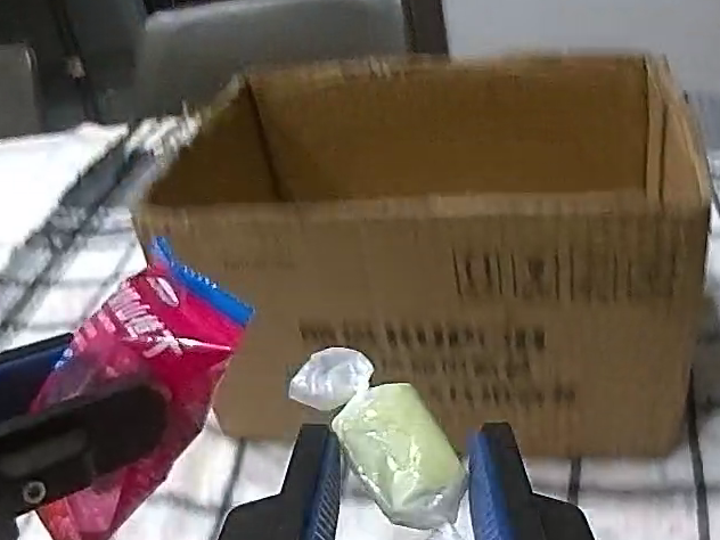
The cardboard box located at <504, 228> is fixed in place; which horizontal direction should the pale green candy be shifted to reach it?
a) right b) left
a)
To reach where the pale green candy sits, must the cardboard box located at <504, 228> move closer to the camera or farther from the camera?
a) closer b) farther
a)
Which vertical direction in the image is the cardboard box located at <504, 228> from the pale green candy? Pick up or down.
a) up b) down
a)
